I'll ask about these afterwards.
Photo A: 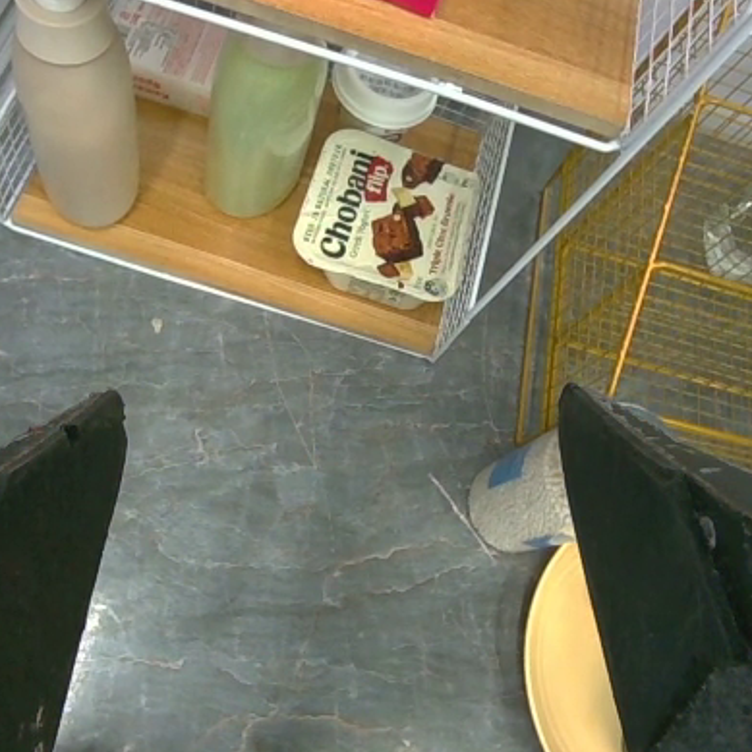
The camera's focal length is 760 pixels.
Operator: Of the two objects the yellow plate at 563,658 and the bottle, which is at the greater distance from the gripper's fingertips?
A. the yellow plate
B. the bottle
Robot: A
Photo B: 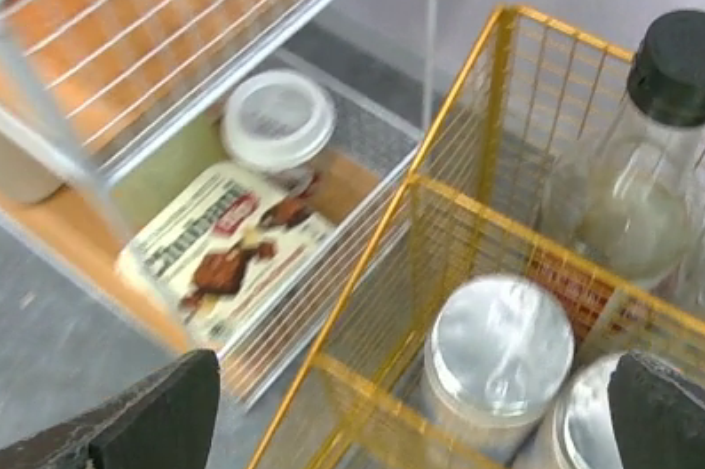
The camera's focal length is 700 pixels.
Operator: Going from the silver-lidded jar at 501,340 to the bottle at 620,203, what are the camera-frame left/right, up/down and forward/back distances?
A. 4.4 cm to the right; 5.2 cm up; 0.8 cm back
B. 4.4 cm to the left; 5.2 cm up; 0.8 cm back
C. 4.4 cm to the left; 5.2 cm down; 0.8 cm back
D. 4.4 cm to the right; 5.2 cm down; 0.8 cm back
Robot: A
